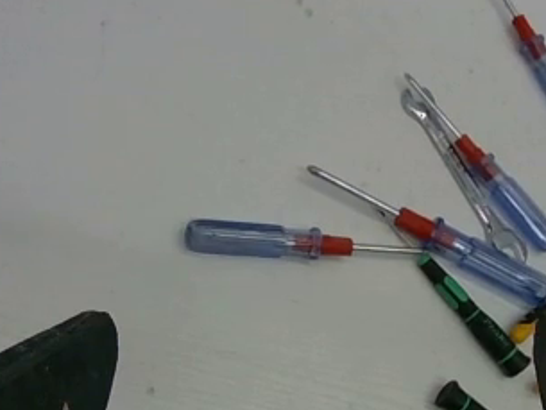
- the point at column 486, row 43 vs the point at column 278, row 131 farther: the point at column 486, row 43
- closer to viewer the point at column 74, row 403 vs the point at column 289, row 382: the point at column 74, row 403
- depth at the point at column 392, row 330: 43.3 cm
